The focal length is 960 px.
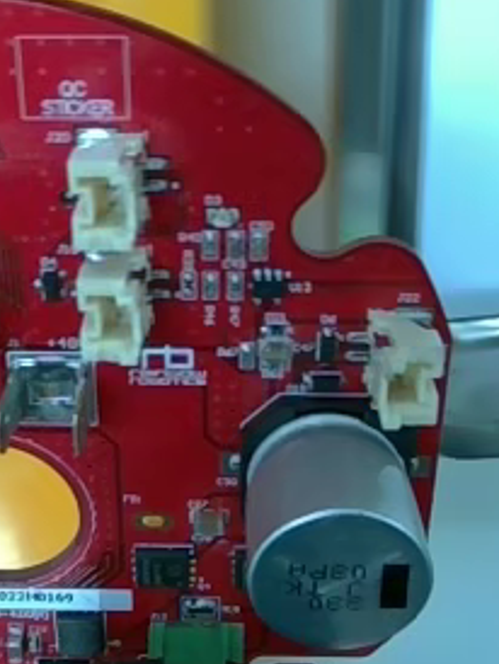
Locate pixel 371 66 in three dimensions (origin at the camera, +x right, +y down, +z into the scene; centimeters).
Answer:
(2.9, -6.2, 22.1)

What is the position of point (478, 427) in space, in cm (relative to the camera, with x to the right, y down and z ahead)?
(5.5, 2.2, 23.4)

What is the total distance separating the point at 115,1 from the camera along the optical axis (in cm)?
14.7

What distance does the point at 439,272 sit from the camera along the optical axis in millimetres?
247

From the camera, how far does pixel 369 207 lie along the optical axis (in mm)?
234

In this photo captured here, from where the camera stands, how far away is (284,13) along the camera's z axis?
0.215 metres

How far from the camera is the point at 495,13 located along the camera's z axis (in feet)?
0.727

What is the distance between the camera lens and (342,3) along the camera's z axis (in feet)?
0.703

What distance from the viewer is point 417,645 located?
0.303 metres

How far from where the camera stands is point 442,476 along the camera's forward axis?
0.280 meters

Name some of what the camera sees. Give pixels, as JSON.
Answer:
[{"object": "round red circuit board", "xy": [8, 294]}]

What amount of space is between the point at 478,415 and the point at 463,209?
0.051 metres
